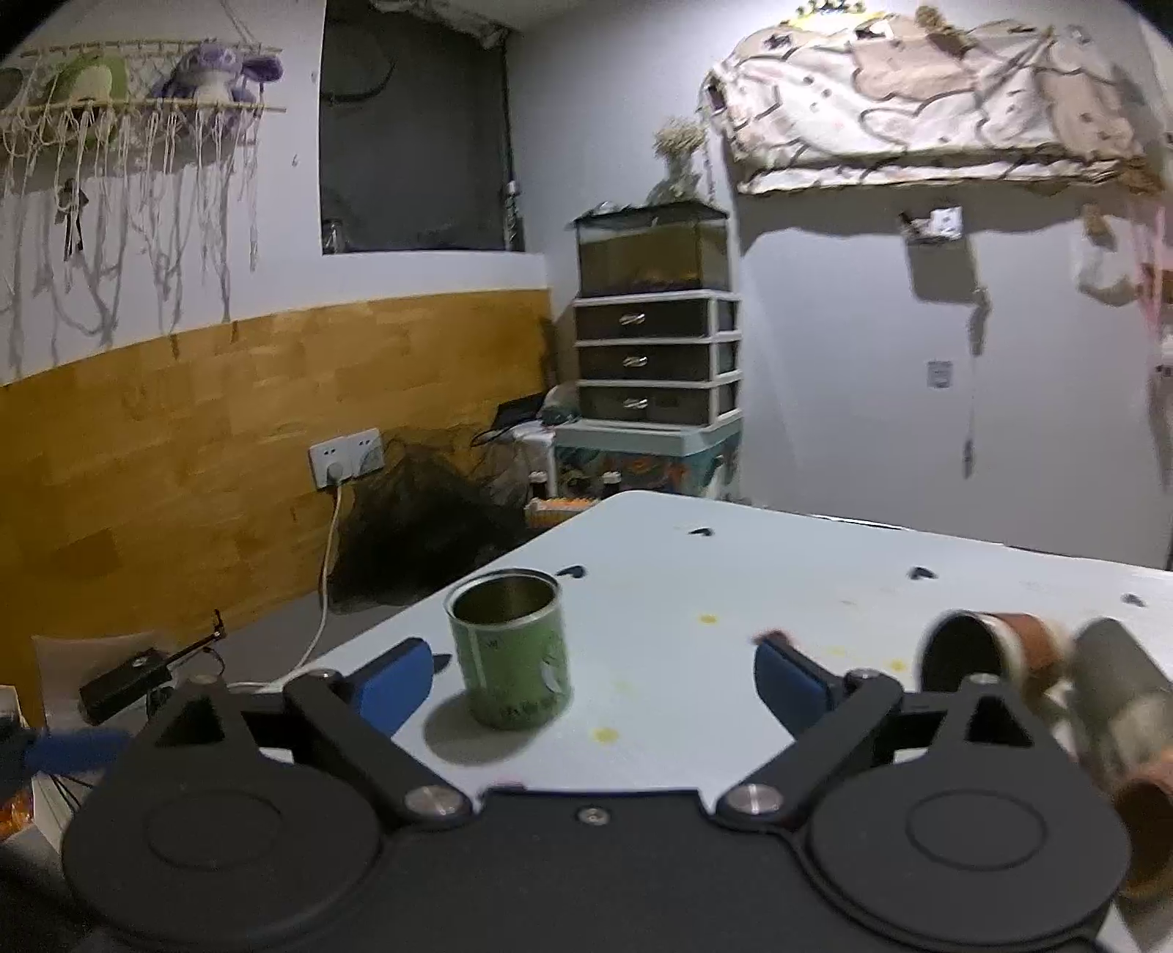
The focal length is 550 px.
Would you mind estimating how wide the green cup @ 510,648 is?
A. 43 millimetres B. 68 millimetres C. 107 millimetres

B. 68 millimetres

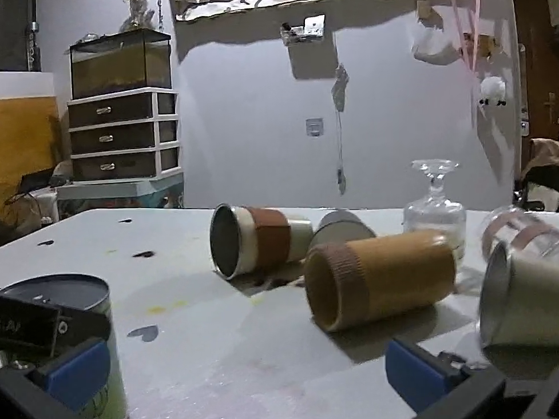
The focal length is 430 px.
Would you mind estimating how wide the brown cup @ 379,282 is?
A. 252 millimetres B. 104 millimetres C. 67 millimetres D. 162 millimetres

C. 67 millimetres

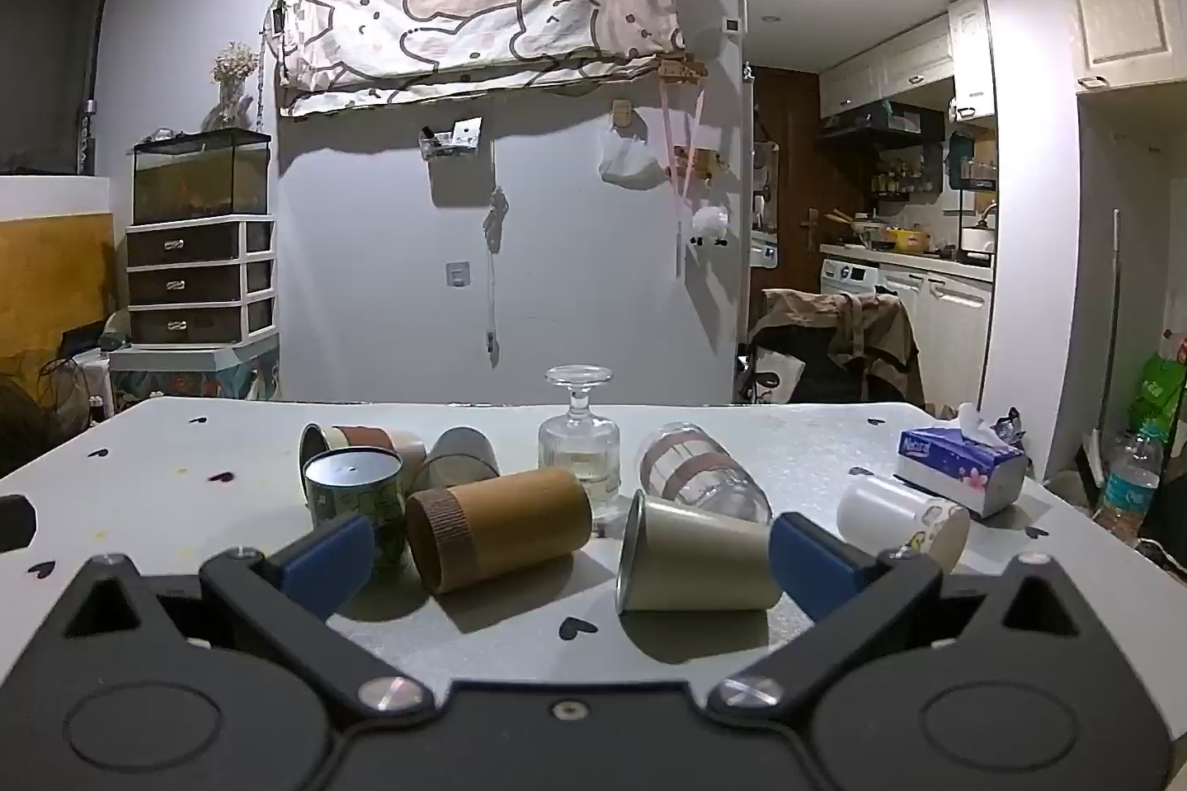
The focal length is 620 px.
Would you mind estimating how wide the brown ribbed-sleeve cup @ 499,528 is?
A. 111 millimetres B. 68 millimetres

B. 68 millimetres

